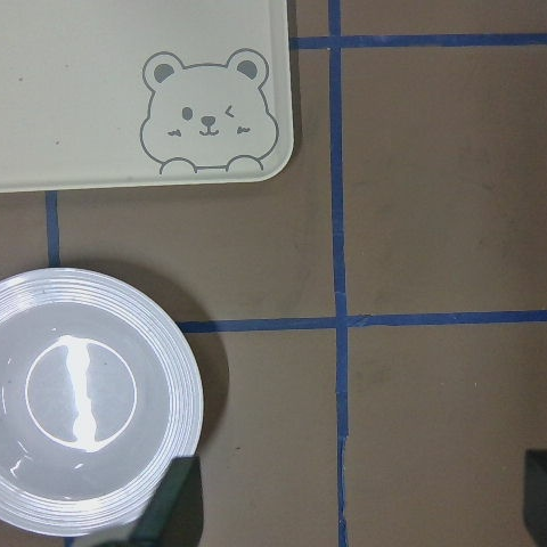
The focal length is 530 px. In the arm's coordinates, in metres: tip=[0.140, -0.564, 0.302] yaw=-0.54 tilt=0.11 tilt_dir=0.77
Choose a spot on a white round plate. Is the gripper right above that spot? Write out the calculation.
White round plate: pixel (79, 401)
Spot straight below the gripper: (325, 339)
Gap right in the picture ≈ -0.214 m
Gap up in the picture ≈ -0.047 m
Picture right, in the arm's axes = (cos(yaw), sin(yaw)) = (cos(-0.54), sin(-0.54)) = (0.858, -0.514)
Picture up, in the arm's axes = (-sin(yaw), cos(yaw)) = (0.514, 0.858)
Move = gap right * picture right + gap up * picture up = -0.214 * (0.858, -0.514) + (-0.047) * (0.514, 0.858) = (-0.208, 0.070) m
New position = tip + move = (0.140, -0.564) + (-0.208, 0.070) = (-0.068, -0.494) m
Length of the move = sqrt((-0.208)^2 + 0.070^2) = 0.219 m
Lined up (within 0.02 m)? 0.219 >= 0.02, so no
